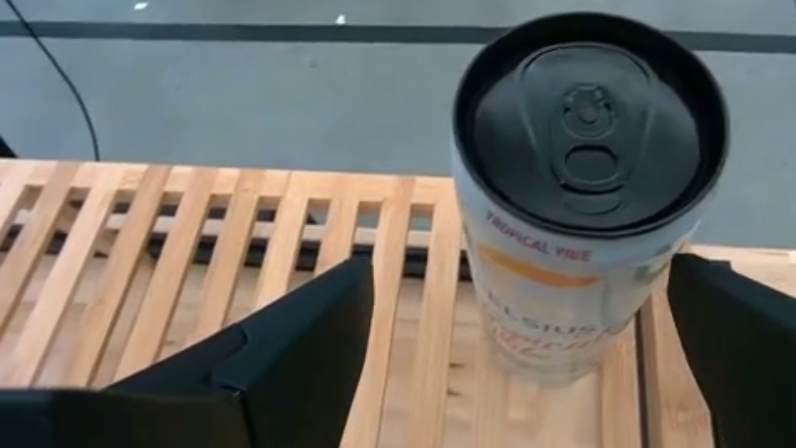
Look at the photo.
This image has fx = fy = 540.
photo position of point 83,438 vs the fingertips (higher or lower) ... lower
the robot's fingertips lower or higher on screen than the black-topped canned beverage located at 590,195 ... lower
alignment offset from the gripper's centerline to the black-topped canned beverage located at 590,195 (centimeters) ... right 1 / up 2
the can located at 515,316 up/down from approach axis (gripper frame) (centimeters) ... down 2
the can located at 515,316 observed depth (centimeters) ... 14
